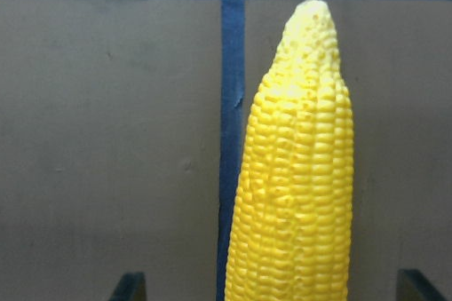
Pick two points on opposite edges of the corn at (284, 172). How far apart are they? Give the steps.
True size ≈ 4.3 cm
Opposite edges: (240, 169), (352, 178)
Apparent size = √((352 - 240)² + (178 - 169)²) = 112 px
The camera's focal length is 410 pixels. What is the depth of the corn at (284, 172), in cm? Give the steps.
Depth = focal length · true size / apparent size = 410 · 4.3 / 112 = 15.7 cm
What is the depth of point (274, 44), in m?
0.18
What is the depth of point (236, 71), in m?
0.19
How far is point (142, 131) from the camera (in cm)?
19.7
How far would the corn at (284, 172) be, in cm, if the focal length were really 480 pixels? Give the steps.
Depth = focal length · true size / apparent size = 480 · 4.3 / 112 = 18.4 cm
